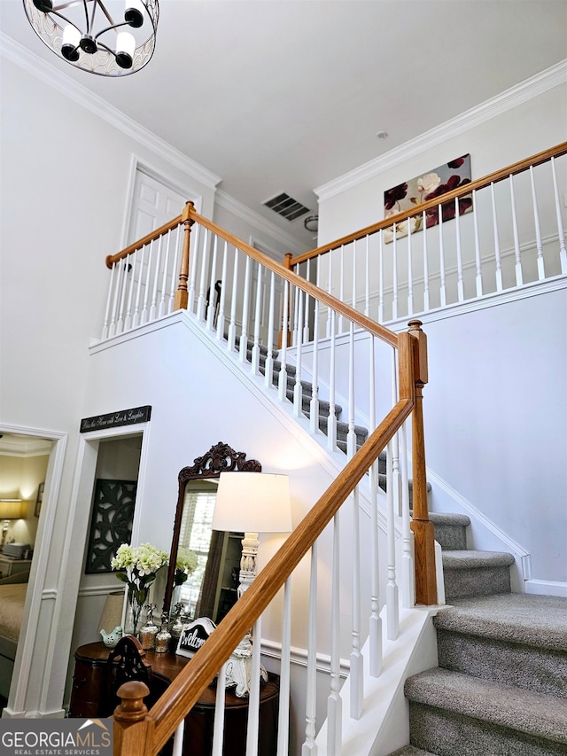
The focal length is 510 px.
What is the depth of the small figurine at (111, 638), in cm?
335.4
